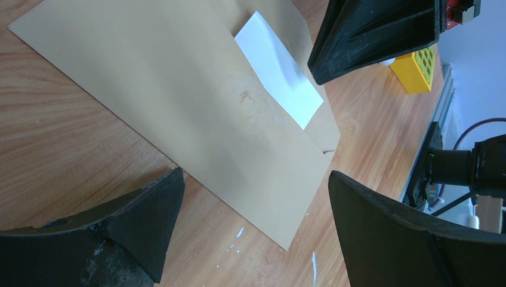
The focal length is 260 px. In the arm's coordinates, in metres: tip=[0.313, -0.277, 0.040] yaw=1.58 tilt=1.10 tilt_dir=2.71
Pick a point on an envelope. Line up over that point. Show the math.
Envelope: pixel (148, 53)
Going straight down, the gripper lands at: (224, 173)
Offset right in the picture ≈ -0.053 m
Offset up in the picture ≈ 0.065 m
Picture right, in the arm's axes = (cos(yaw), sin(yaw)) = (cos(1.58), sin(1.58)) = (-0.009, 1.000)
Picture up, in the arm's axes = (-sin(yaw), cos(yaw)) = (-1.000, -0.009)
Move = offset right × picture right + offset up × picture up = -0.053 × (-0.009, 1.000) + 0.065 × (-1.000, -0.009) = (-0.065, -0.054) m
Target = tip + move = (0.313, -0.277) + (-0.065, -0.054) = (0.248, -0.331) m
Length of the move = √((-0.065)² + (-0.054)²) = 0.085 m
Lined up before the move (within 0.02 m)? 0.085 ≥ 0.02, so no
